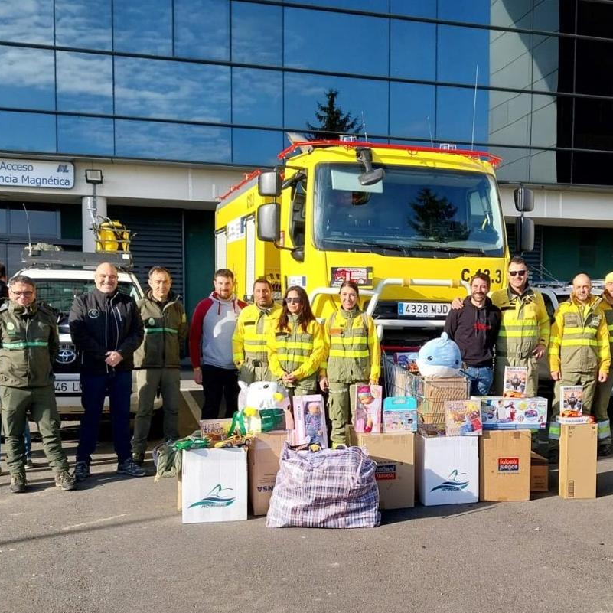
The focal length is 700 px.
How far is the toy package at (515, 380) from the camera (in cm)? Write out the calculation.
Opposite edges: (515, 366), (515, 398)
Physical size ≈ 28.6 cm
Size in pixels = 398 − 366 = 32 px
Depth = focal length × physical size ÷ size in pixels = 700 × 28.6 ÷ 32 = 625.6 cm
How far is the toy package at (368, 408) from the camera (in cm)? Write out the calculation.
Opposite edges: (368, 384), (367, 433)
Physical size ≈ 40.0 cm
Size in pixels = √((368 − 367)² + (433 − 384)²) = 49 px
Depth = focal length × physical size ÷ size in pixels = 700 × 40.0 ÷ 49 = 571.4 cm
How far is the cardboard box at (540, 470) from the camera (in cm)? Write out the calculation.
Opposite edges: (538, 453), (538, 493)
Physical size ≈ 35.1 cm
Size in pixels = 493 − 453 = 40 px
Depth = focal length × physical size ÷ size in pixels = 700 × 35.1 ÷ 40 = 614.2 cm
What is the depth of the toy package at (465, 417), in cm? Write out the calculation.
Opposite edges: (444, 417), (481, 417)
Physical size ≈ 30.7 cm
Size in pixels = 481 − 444 = 37 px
Depth = focal length × physical size ÷ size in pixels = 700 × 30.7 ÷ 37 = 580.8 cm
